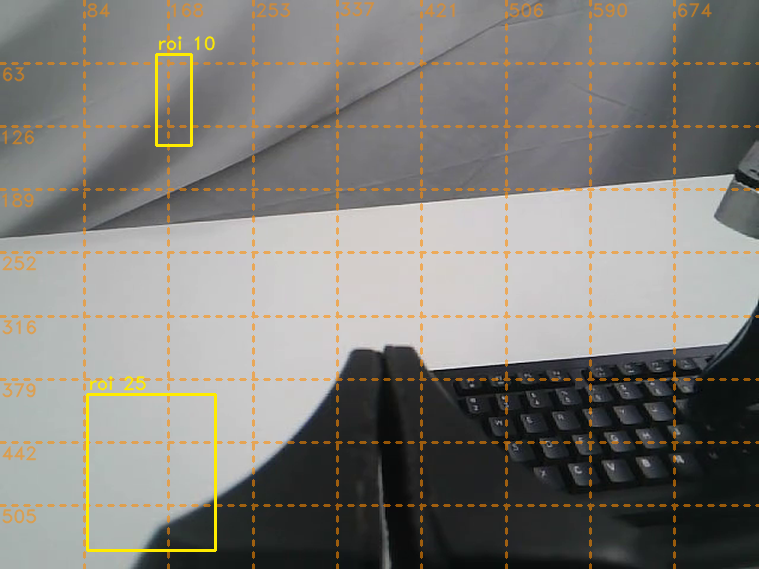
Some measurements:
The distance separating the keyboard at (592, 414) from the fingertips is 26.6 cm.
